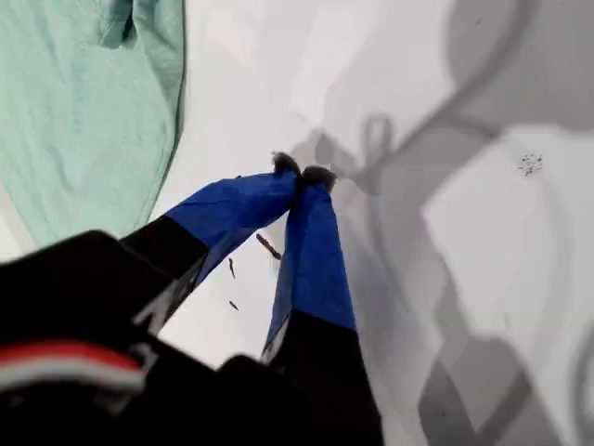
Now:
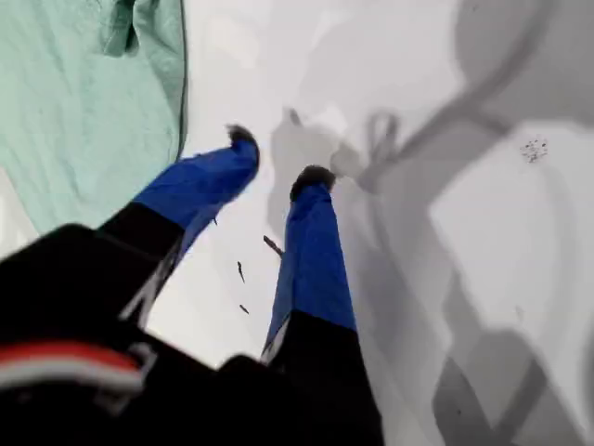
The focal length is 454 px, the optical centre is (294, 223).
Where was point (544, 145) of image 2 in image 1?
[539, 160]
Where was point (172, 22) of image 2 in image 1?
[172, 18]
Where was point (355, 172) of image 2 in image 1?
[351, 173]
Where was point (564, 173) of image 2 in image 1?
[558, 188]
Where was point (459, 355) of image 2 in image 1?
[447, 358]
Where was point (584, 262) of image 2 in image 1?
[573, 275]
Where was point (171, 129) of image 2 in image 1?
[166, 125]
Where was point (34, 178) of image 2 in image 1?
[20, 165]
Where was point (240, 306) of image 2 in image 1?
[230, 302]
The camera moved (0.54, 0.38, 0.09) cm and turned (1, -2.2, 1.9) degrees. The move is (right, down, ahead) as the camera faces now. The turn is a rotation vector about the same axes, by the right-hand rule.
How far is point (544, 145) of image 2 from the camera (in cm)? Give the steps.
Same point in image 1: (539, 160)
Lens distortion: small
With the camera's turn undone = (539, 160) rotated by (-1, 2.2, -1.9) degrees = (559, 158)
Shift in x = 559 - 544 = 15 px
Pixels from centre = 559 - 294 = 265 px
Depth = (focal length * move right - pixels from centre * move ahead) / shift = (454 * 0.54 - 265 * 0.09) / 15 = (245.16 - 23.85) / 15 = 221.31 / 15 = 14.8 cm
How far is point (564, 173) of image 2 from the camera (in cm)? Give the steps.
Same point in image 1: (558, 188)
Lens distortion: small
With the camera's turn undone = (558, 188) rotated by (-1, 2.2, -1.9) degrees = (580, 186)
Shift in x = 580 - 564 = 16 px
Pixels from centre = 580 - 294 = 286 px
Depth = (focal length * move right - pixels from centre * move ahead) / shift = (454 * 0.54 - 286 * 0.09) / 16 = (245.16 - 25.74) / 16 = 219.42 / 16 = 13.7 cm
